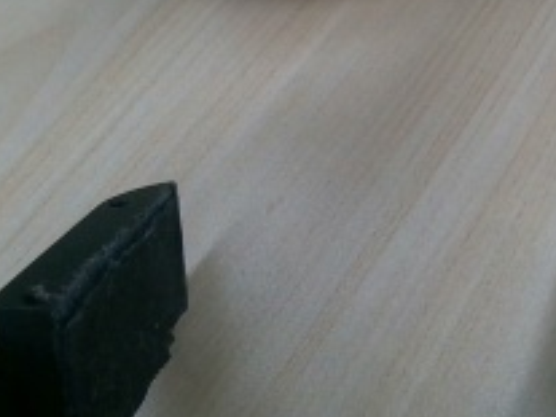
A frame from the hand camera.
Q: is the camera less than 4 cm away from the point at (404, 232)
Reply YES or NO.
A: NO
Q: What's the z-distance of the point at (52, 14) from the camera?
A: ~14.2 cm
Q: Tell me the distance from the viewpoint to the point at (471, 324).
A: ~9.9 cm
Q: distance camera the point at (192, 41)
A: ~13.4 cm
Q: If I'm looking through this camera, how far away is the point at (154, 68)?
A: ~13.2 cm
